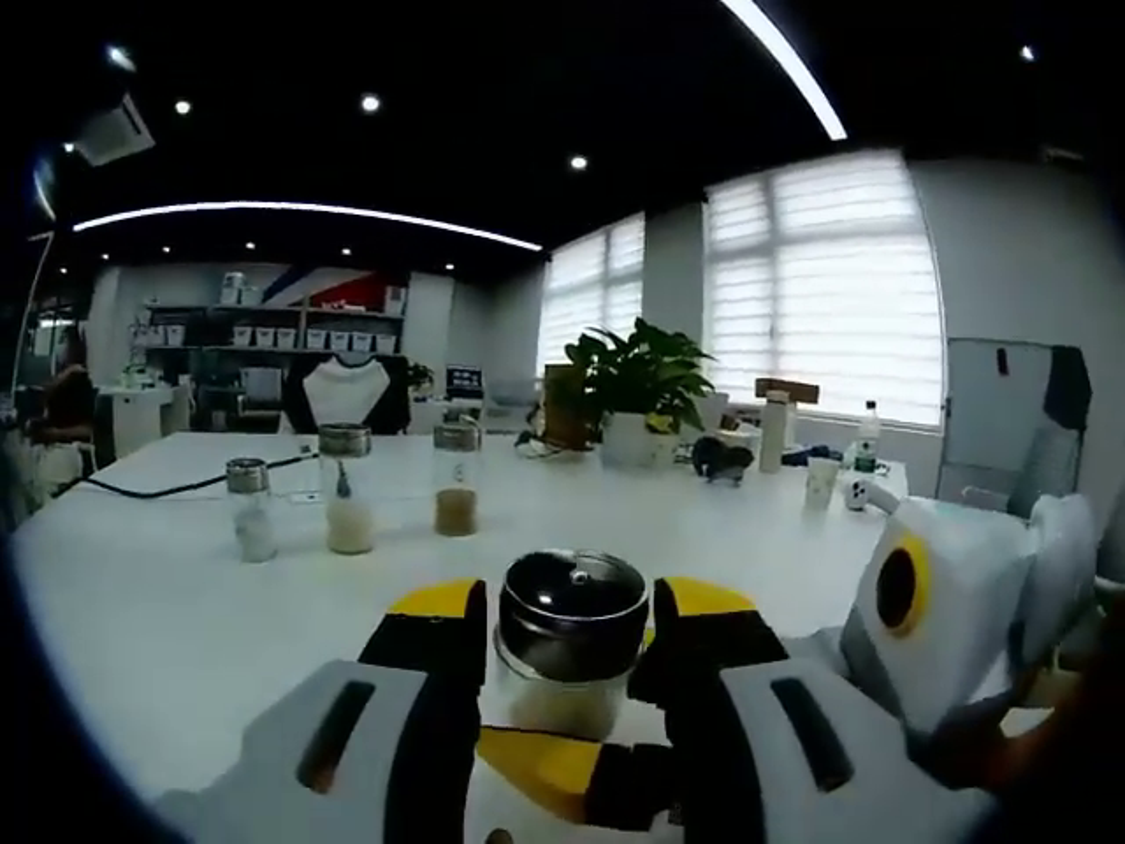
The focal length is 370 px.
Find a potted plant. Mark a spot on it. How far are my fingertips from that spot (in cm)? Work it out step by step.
Where the fingertips would meet: at (567, 561), depth ≈ 12.4 cm
Potted plant: at (642, 378), depth ≈ 84.7 cm
Forward = object depth − fingertip depth = 84.7 − 12.4 = 72.3 cm
Right of the fingertips ≈ 16.0 cm
Down from the fingertips ≈ -14.4 cm
Straight-line distance = √(forward² + right² + down²) = √(72.3² + 16.0² + (-14.4)²) = 75.4 cm
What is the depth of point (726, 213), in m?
2.30
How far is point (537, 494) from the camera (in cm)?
59.5
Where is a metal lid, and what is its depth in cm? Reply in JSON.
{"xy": [341, 438], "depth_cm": 28.7}
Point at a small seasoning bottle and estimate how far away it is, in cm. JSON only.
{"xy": [454, 438], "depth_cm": 38.1}
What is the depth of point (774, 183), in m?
1.94
